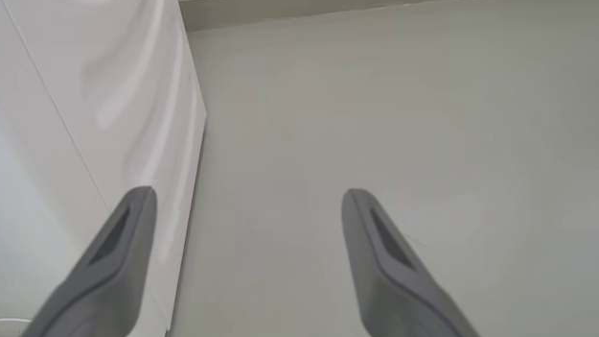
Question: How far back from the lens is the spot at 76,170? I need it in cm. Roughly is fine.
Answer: Estimated at 32 centimetres.

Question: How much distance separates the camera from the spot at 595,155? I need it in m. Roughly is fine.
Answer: Roughly 0.67 metres.

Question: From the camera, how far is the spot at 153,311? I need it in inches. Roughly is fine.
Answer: The spot at 153,311 sits about 18 inches away.

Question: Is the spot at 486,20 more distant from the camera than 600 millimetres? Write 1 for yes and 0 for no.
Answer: 1

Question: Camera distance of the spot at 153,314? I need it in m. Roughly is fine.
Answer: It's 0.45 metres away.

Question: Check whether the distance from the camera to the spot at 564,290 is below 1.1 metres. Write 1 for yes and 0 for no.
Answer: 1

